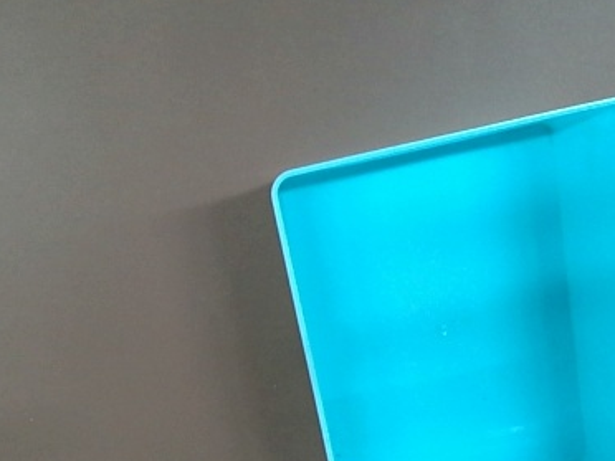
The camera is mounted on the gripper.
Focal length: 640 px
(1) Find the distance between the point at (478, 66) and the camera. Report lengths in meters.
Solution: 0.518 meters
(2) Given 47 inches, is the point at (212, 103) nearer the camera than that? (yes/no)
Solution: Yes
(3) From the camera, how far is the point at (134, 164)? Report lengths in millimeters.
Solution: 496 millimeters
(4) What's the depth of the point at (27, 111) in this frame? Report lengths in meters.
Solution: 0.482 meters
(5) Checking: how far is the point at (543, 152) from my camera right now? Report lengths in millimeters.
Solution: 531 millimeters
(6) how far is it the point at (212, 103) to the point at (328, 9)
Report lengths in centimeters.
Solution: 11.1 centimeters
